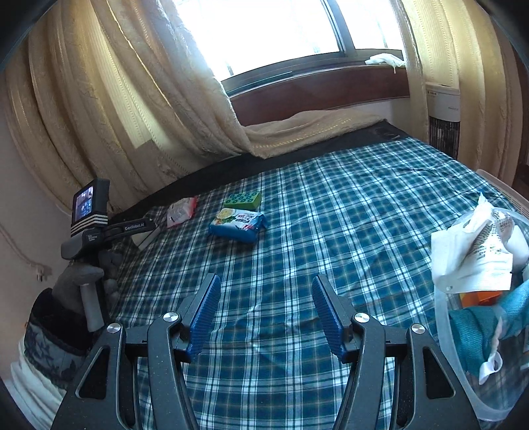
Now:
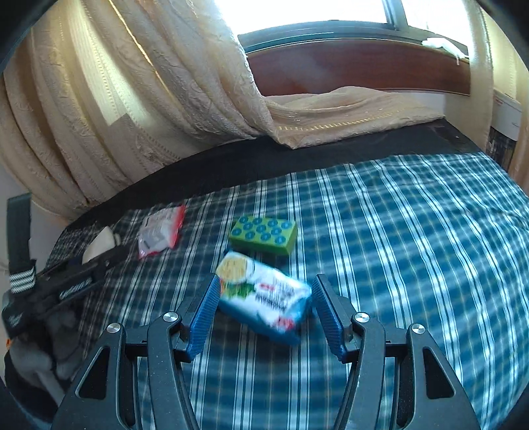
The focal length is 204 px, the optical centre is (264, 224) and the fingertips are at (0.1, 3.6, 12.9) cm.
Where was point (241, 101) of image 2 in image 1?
[229, 131]
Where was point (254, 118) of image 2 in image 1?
[238, 141]
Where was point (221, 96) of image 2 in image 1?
[217, 129]
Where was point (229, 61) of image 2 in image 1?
[220, 106]
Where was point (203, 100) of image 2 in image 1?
[206, 132]
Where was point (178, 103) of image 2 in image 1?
[190, 134]
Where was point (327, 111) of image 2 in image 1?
[286, 132]
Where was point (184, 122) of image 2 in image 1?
[194, 146]
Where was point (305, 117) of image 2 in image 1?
[271, 137]
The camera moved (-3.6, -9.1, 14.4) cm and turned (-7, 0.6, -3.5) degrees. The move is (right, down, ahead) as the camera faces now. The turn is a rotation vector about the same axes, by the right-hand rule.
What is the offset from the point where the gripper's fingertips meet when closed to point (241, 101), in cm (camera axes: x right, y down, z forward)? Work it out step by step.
Match in image 1: (229, 131)
Lens distortion: too large to triangulate
Depth by eye ~ 23.7 cm
Right of the camera ~ -3.1 cm
Down from the camera ~ -16.5 cm
From the fingertips = (right, down, depth) - fingertips = (-3.1, -16.5, 23.7) - (0.1, 3.6, 12.9) = (-3.2, -20.1, 10.8) cm
If I closed now, would that point be between the fingertips? no
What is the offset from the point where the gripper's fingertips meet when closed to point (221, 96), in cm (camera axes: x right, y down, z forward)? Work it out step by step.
Match in image 1: (217, 129)
Lens distortion: too large to triangulate
Depth by eye ~ 22.2 cm
Right of the camera ~ -5.6 cm
Down from the camera ~ -16.5 cm
From the fingertips = (right, down, depth) - fingertips = (-5.6, -16.5, 22.2) - (0.1, 3.6, 12.9) = (-5.7, -20.1, 9.3) cm
If I closed now, would that point be between the fingertips? no
